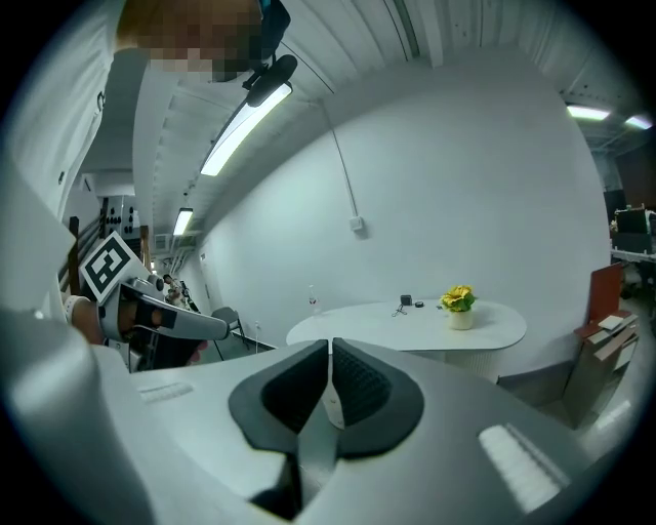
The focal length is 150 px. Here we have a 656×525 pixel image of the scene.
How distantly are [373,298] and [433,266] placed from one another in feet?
1.50

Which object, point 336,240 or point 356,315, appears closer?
point 356,315

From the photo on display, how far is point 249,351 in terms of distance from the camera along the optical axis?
2000 mm

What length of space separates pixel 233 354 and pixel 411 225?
109.16 inches

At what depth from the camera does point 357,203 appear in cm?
104.0

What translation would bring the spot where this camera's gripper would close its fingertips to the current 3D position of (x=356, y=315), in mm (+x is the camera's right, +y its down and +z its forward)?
(183, 283, 821)

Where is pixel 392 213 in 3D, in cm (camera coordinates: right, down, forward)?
(41.1, -30.5, 92.8)

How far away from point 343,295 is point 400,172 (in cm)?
96.0

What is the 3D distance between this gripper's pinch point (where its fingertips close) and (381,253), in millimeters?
969

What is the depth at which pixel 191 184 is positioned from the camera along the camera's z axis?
1.61 metres

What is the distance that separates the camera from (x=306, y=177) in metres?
1.24

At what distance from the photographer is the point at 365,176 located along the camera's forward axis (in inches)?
38.56

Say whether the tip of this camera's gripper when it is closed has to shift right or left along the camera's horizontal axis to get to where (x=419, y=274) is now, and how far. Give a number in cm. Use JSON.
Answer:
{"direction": "right", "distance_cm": 58.0}

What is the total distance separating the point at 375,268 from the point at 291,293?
0.88m

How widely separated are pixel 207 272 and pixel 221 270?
95.1 centimetres

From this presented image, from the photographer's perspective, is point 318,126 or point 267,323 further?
point 267,323

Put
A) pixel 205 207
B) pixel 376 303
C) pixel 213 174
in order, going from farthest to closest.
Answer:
1. pixel 205 207
2. pixel 213 174
3. pixel 376 303

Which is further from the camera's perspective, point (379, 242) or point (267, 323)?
point (267, 323)

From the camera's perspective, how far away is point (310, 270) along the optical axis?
1337 millimetres

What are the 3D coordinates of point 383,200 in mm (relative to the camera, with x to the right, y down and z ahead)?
(365, -398, 941)

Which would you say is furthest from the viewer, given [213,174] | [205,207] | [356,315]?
[205,207]

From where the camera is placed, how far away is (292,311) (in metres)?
1.53

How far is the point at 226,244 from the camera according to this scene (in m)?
2.20

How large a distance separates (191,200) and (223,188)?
64.7 centimetres

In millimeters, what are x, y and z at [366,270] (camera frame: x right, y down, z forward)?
(271, 62, 1070)

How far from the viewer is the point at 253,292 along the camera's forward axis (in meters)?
1.90

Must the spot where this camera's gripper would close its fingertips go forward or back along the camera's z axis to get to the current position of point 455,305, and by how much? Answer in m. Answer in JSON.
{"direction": "forward", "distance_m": 0.382}
